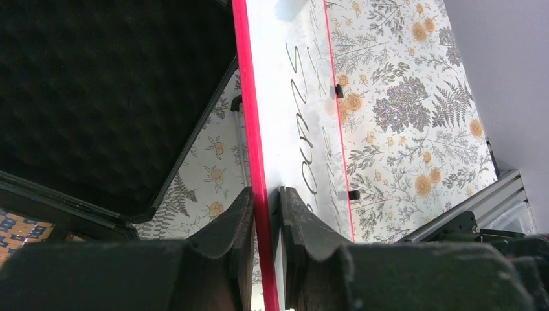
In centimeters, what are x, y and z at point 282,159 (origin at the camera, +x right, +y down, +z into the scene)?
(0.4, 0.0, 15.4)

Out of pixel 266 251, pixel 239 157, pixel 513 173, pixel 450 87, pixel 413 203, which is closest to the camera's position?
pixel 266 251

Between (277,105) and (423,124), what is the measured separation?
45.8cm

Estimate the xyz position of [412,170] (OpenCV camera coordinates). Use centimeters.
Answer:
(24.2, 2.0, 49.3)

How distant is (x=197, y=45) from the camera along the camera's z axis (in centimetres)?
20.7

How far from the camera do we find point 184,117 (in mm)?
232

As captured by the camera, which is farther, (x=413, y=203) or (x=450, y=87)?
(x=450, y=87)

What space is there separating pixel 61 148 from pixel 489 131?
80.9 cm

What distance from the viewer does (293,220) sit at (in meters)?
0.095

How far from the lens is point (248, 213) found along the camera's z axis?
0.339 ft

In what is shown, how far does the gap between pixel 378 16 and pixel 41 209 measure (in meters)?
0.559

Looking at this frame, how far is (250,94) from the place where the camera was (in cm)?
13.0

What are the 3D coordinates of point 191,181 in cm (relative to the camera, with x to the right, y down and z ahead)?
(-10.1, 2.7, 33.5)

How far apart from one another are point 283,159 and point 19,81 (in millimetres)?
212

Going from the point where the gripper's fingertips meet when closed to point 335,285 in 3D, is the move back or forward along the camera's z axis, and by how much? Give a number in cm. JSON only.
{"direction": "back", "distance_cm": 11.2}

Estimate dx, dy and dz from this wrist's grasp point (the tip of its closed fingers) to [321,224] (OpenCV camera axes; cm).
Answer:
(1.7, 0.3, -5.7)

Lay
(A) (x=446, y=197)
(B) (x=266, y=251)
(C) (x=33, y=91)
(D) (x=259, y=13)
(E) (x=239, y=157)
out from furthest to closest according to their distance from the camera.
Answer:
(A) (x=446, y=197)
(E) (x=239, y=157)
(C) (x=33, y=91)
(D) (x=259, y=13)
(B) (x=266, y=251)

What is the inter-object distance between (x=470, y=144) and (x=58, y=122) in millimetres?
678

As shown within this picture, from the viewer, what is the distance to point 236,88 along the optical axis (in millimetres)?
372

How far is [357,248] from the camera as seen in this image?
1.32 inches

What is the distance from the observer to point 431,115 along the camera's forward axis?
0.532m

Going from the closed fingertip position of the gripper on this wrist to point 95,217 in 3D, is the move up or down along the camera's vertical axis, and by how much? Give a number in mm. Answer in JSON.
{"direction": "down", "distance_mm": 34}

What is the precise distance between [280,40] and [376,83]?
14.19 inches

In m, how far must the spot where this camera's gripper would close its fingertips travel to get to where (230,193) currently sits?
0.212

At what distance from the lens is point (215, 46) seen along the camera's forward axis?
0.208 metres

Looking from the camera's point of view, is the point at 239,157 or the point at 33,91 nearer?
the point at 33,91

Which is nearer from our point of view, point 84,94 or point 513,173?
point 84,94
